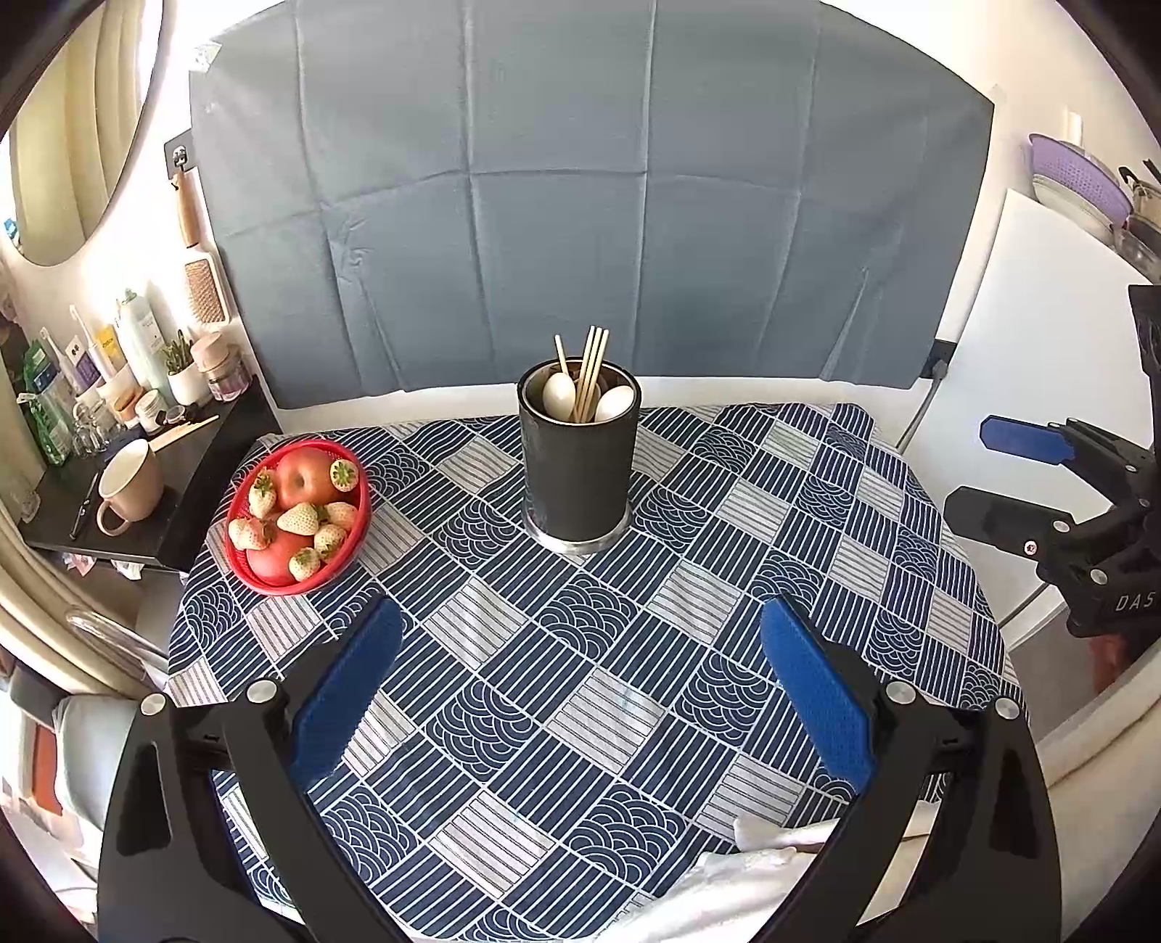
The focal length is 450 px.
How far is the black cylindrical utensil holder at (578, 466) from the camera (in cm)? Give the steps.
Physical size: about 9.4 cm
Edges: (525, 456), (632, 459)
Apparent size = sqrt((632 - 525)^2 + (459 - 456)^2) = 107 px
Distance = focal length * physical size / apparent size = 450 * 9.4 / 107 = 39.5 cm
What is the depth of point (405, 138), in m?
0.37
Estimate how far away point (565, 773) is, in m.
0.30
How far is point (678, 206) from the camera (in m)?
0.47
